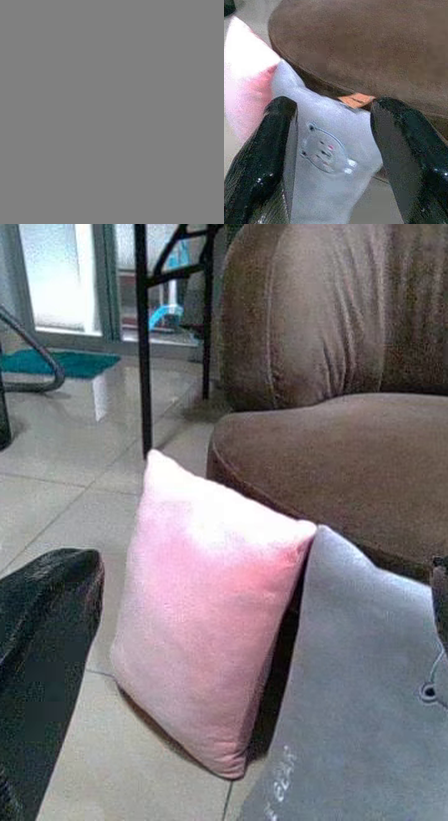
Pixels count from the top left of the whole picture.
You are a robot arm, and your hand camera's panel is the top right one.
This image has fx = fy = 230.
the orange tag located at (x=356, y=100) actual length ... 5 centimetres.
